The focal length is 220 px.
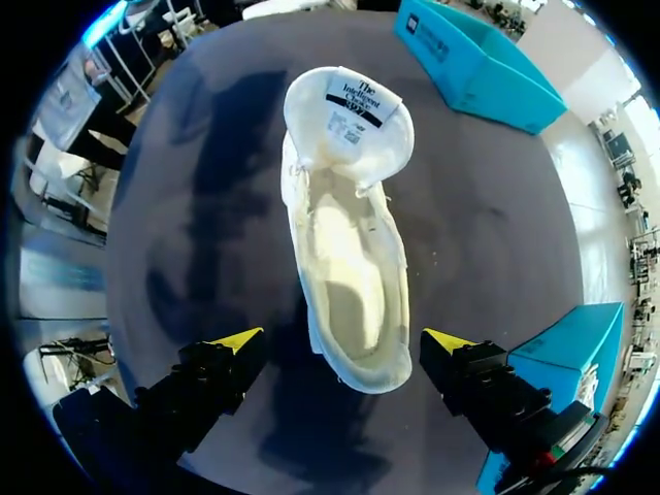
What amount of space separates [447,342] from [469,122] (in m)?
0.388

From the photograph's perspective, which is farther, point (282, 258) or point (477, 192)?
point (477, 192)

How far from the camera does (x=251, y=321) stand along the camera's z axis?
0.714ft

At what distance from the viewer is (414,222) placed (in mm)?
250

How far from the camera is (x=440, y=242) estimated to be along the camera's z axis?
0.248m

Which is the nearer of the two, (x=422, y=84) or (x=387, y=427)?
(x=387, y=427)

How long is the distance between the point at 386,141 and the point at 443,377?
124 millimetres

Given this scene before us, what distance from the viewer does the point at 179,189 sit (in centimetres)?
23.5

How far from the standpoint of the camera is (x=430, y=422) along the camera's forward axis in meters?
0.210

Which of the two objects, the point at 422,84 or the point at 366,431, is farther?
the point at 422,84

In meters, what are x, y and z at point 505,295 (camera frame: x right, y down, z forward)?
(0.232, 0.060, 0.245)

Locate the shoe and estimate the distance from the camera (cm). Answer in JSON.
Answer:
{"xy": [345, 236], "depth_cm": 23.4}

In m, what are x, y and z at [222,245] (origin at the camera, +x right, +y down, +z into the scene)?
(-0.144, -0.009, 0.228)

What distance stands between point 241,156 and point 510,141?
48.4 centimetres

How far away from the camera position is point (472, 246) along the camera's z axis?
0.824ft

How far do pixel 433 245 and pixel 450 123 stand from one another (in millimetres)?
222

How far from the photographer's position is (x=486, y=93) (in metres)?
0.232

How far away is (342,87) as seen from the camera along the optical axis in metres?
0.087
